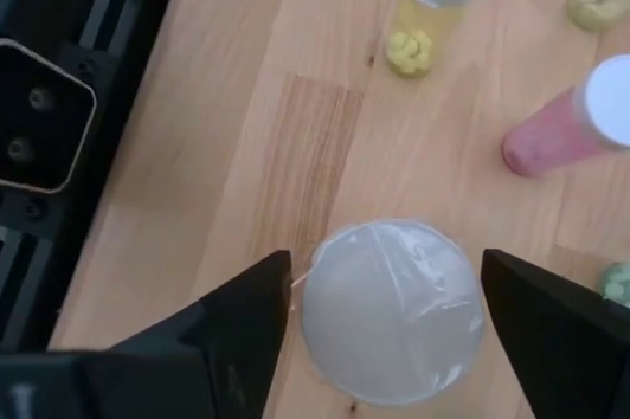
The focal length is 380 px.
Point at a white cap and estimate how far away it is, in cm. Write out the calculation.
Position in the image: (391, 308)
Endpoints: (302, 313), (482, 313)
Apparent size = 482 - 302 = 180 px
Real size ≈ 4.2 cm
Distance from the camera = focal length * real size / apparent size = 380 * 4.2 / 180 = 8.9 cm
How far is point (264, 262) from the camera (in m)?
0.097
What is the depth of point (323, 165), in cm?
16.6
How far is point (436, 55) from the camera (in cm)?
17.1
